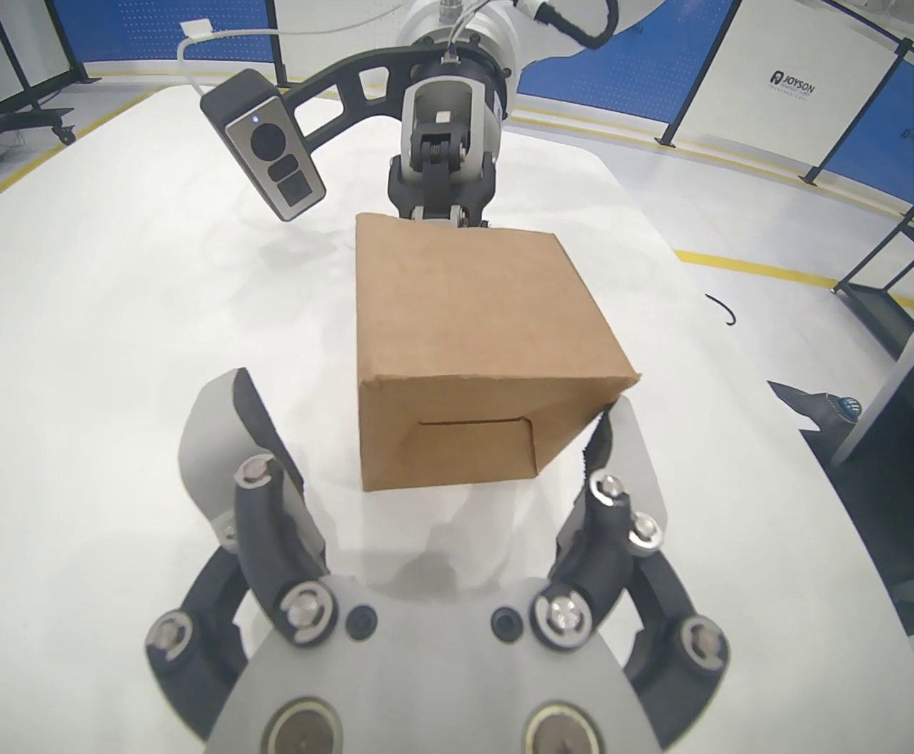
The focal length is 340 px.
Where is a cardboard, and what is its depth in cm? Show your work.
Pixel: (490, 354)
Opposite edges: (358, 352), (619, 346)
Size in pixels = sqrt((619 - 358)^2 + (352 - 346)^2) = 261 px
True size ≈ 8.0 cm
Depth = focal length * true size / size in pixels = 340 * 8.0 / 261 = 10.4 cm
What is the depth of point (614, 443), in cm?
9.5
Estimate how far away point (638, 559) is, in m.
0.08
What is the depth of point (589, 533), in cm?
7.5
